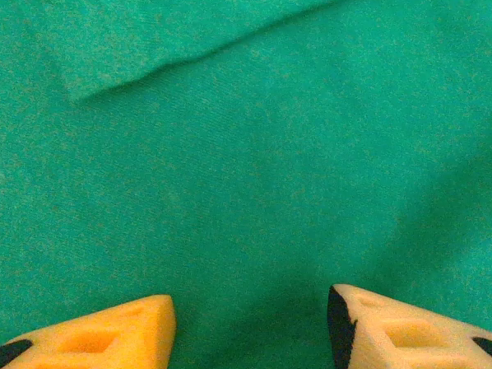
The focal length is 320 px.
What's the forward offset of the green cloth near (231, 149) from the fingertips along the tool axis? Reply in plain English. Counting only the direction the gripper points, the green cloth is ahead of the jaw tips by 0.019 metres.
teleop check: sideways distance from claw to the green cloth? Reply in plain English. Measured sideways from the fingers, the position of the green cloth is 0.005 metres left.
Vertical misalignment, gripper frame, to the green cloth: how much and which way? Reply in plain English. On the wrist cam picture, the green cloth is away from where the fingers aim, vertically, by 0.040 metres up.
